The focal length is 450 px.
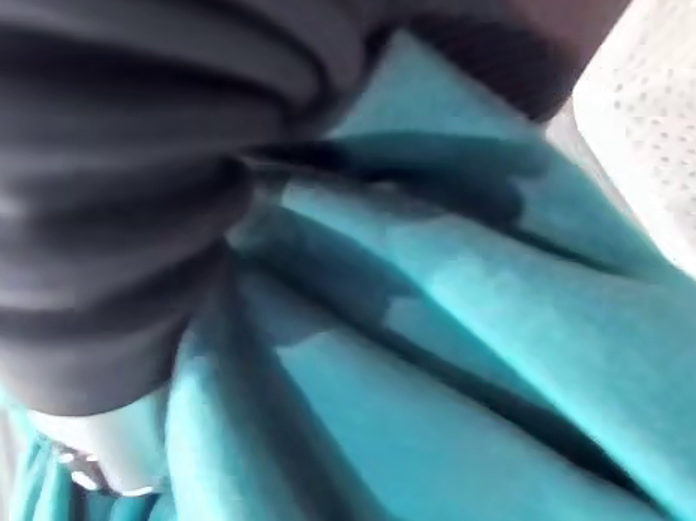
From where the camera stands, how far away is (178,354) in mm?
65

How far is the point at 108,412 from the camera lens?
66 mm

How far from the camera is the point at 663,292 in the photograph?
6.0 centimetres

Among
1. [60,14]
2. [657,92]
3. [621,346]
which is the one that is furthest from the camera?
[657,92]

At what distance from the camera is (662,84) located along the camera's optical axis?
25.9 centimetres

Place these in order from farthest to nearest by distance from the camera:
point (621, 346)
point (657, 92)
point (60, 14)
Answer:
point (657, 92)
point (621, 346)
point (60, 14)

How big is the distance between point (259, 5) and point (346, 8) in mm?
11

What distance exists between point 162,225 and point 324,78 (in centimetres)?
2.2

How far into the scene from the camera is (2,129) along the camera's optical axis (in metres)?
0.04

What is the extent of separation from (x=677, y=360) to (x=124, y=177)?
2.65 inches

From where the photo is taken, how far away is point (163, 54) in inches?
1.45

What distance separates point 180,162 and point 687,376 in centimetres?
6.5

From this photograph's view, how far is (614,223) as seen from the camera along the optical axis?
6.5 cm

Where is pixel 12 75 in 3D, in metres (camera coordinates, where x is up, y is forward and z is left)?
(0.013, 0.034, 0.024)

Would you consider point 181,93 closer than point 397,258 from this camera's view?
Yes

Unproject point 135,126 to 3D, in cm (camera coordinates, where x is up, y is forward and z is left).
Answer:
(1.1, 3.9, 1.8)

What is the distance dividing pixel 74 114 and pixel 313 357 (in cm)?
4.3

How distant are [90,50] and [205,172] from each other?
1.6 cm

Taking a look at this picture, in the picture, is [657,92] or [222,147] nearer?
[222,147]

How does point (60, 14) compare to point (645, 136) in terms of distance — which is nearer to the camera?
point (60, 14)

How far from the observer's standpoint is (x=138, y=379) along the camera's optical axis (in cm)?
6.4

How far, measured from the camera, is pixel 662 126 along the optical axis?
26.4 cm

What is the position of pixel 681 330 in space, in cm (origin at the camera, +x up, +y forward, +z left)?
(-0.9, 5.8, -4.4)
